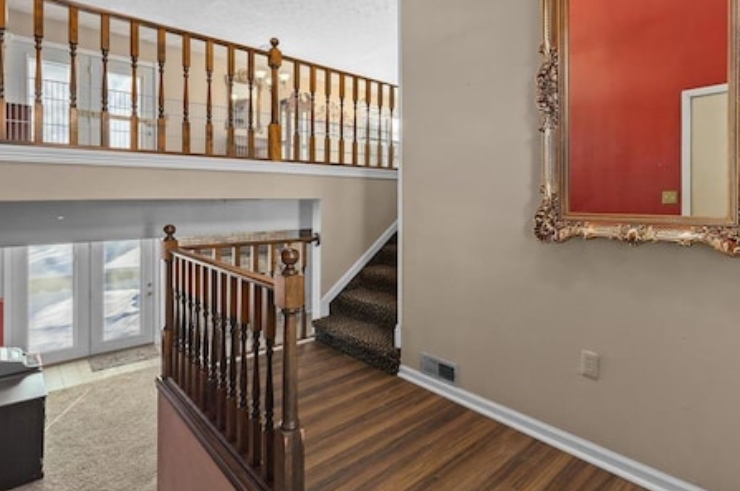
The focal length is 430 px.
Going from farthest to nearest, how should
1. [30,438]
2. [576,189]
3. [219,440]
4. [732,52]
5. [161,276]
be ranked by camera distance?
[161,276] → [30,438] → [219,440] → [576,189] → [732,52]

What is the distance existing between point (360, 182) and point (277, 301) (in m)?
2.52

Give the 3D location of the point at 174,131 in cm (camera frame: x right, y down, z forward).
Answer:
(-292, -176, 654)

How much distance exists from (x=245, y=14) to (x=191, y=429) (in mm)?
4986

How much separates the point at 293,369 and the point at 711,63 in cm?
191

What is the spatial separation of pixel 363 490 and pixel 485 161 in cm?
164

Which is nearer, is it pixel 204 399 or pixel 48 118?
pixel 204 399

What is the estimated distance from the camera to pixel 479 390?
242 centimetres

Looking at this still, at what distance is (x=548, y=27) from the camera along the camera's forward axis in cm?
188

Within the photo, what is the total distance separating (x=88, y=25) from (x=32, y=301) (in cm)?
378

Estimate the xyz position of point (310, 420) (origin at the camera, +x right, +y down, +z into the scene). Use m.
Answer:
(-0.31, 0.92, 2.42)

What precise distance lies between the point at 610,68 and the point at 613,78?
0.05 meters

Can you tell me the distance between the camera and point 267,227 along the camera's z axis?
12.6 ft

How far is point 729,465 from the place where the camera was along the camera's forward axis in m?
1.59

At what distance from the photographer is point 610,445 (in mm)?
1916

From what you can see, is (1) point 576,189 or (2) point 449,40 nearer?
(1) point 576,189

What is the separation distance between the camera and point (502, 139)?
2182 millimetres

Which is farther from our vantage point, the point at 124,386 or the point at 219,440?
the point at 124,386

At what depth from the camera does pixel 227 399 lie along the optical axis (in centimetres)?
225

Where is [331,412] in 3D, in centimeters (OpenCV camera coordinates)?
(-20, 90, 249)

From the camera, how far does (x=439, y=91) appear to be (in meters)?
2.47

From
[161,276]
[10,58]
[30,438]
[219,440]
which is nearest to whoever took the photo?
[219,440]

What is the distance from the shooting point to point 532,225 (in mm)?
2094
